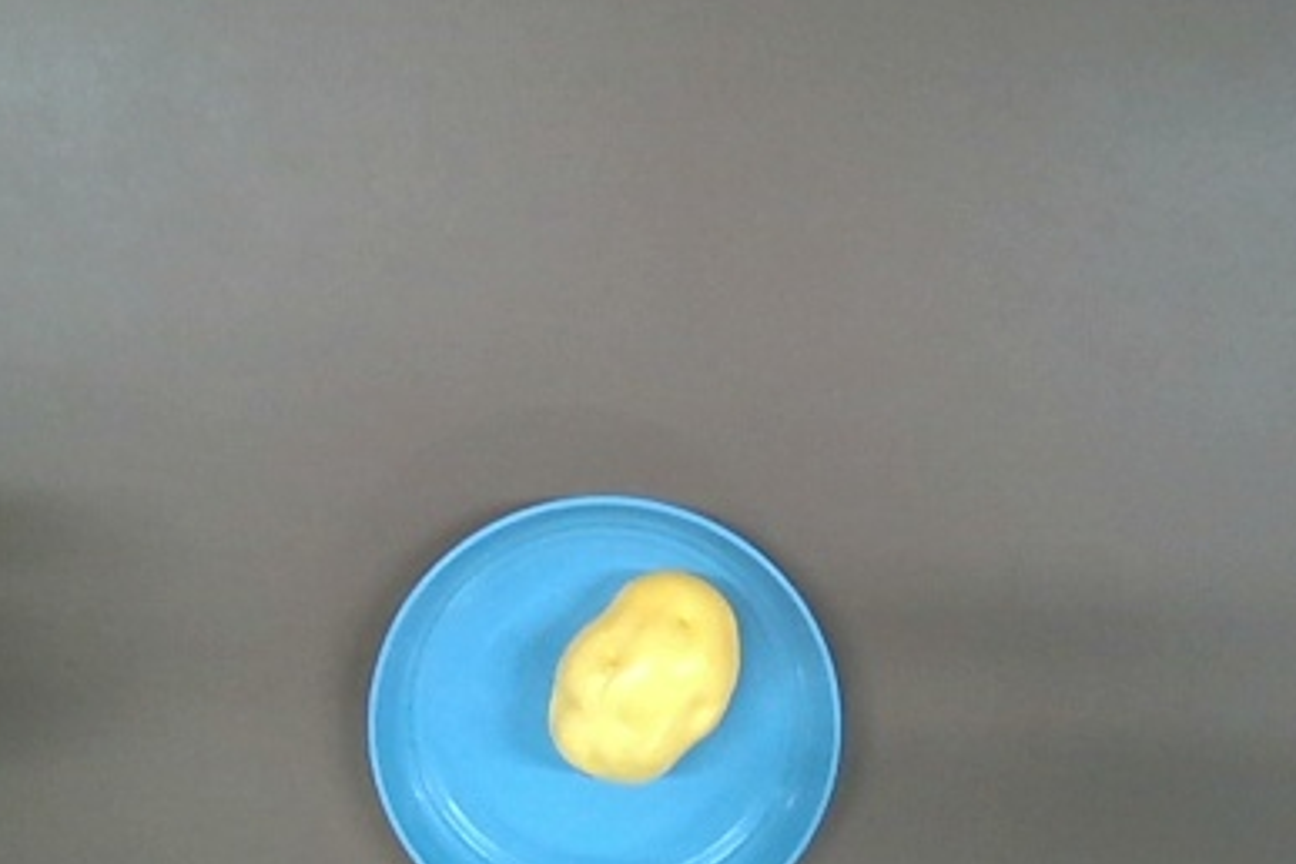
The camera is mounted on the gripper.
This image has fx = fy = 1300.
Accounting for perspective, the smaller of the plate at (x=574, y=862) and the potato at (x=648, y=674) is the potato.
Sliding the potato at (x=648, y=674) over to the plate at (x=574, y=862) would move it in the image in this vertical direction: down.
